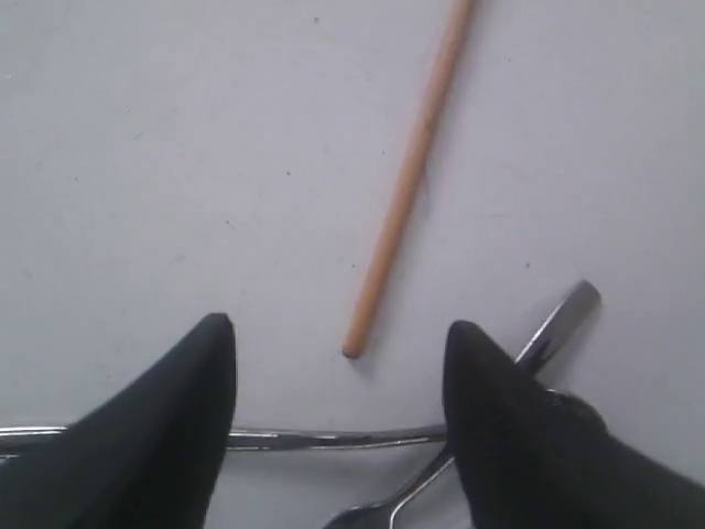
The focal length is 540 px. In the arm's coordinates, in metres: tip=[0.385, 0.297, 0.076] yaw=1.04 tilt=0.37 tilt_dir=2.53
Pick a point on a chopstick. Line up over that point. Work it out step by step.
Chopstick: at (410, 175)
Where the gripper would land: (340, 335)
Offset right in the picture: about 0.023 m
Offset up in the picture: about 0.055 m
Picture right, in the arm's axes = (cos(yaw), sin(yaw)) = (cos(1.04), sin(1.04)) = (0.506, 0.862)
Picture up, in the arm's axes = (-sin(yaw), cos(yaw)) = (-0.862, 0.506)
Move = offset right * picture right + offset up * picture up = 0.023 * (0.506, 0.862) + 0.055 * (-0.862, 0.506) = (-0.036, 0.048) m
Target = tip + move = (0.385, 0.297) + (-0.036, 0.048) = (0.349, 0.345) m
Distance to move = sqrt((-0.036)^2 + 0.048^2) = 0.060 m
Lined up to begin with (within 0.02 m)? 0.060 >= 0.02, so no
